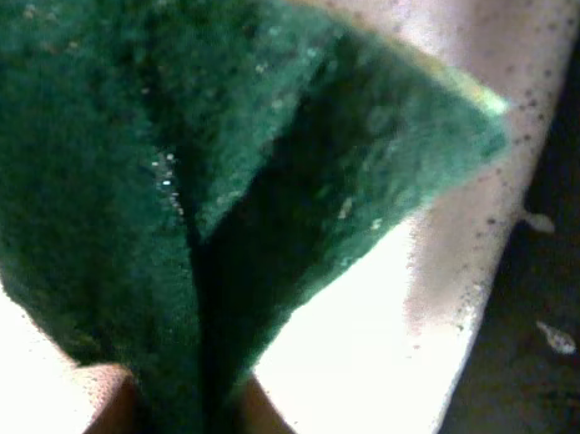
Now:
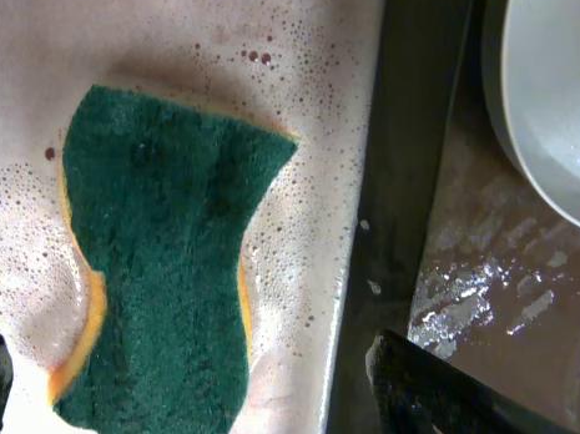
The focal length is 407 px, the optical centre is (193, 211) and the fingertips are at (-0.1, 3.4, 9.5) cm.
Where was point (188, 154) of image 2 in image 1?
[215, 110]
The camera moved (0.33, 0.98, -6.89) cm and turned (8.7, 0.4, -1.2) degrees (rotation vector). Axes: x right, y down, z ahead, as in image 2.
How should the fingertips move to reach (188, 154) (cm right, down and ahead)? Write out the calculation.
Same point in image 1: (215, 110)
Lens distortion: small
With the camera's turn undone = (215, 110) rotated by (-8.7, -0.4, 1.2) degrees = (213, 174)
Disparity in x = 213 − 188 = 25 px
Pixels from centre = 213 − 193 = 20 px
Depth = (focal length × move right − pixels from centre × move ahead) / disparity = (407 × 0.33 − 20 × (-6.89)) / 25 = (134.31 − (-137.8)) / 25 = 272.11 / 25 = 10.9 cm
Right of the camera = (x − centre x) × depth / focal length = (188 − 193) × 10.9 / 407 = -0.1 cm
Down from the camera = (y − centre y) × depth / focal length = (154 − 211) × 10.9 / 407 = -1.5 cm
Offset = (right, down, depth) − fingertips = (-0.1, -1.5, 10.9) − (-0.1, 3.4, 9.5) = (0.0, -4.9, 1.4) cm
Between the fingers? no
